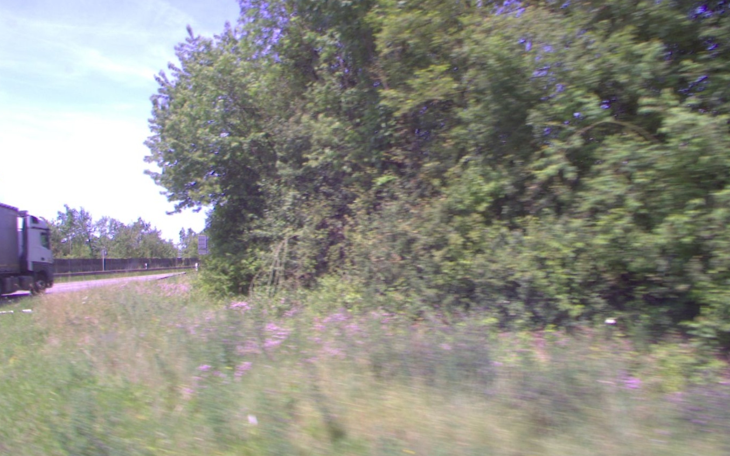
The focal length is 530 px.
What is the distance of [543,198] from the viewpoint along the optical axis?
31.8ft

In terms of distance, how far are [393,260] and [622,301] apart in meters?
4.71

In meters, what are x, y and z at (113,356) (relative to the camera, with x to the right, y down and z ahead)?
(-3.26, 1.61, 6.84)

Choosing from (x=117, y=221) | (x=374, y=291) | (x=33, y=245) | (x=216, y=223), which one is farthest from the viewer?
(x=117, y=221)

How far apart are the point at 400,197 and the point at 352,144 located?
72.3 inches

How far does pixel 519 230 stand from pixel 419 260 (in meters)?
2.44

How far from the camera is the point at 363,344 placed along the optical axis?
6.50 m

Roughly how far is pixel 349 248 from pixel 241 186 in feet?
19.0

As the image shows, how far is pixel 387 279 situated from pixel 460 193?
9.17 ft

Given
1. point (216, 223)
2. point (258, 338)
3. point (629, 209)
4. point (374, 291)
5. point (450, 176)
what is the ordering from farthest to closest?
1. point (216, 223)
2. point (374, 291)
3. point (450, 176)
4. point (629, 209)
5. point (258, 338)

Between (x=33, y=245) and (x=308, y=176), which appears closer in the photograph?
(x=308, y=176)

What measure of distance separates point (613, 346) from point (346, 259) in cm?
863

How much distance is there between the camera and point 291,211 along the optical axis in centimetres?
1664

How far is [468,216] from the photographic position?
1063 centimetres

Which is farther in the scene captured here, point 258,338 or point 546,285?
point 546,285

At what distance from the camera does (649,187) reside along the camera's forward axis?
7.52m

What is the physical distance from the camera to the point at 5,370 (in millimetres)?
6551

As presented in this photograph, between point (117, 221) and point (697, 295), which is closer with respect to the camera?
point (697, 295)

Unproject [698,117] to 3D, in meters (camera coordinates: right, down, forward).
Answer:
(4.95, -1.57, 7.86)

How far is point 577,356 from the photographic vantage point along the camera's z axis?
270 inches

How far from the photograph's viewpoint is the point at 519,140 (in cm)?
973

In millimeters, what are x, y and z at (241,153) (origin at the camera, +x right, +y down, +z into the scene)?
(-3905, -2244, 16888)

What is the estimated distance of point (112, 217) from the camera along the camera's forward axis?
6437cm
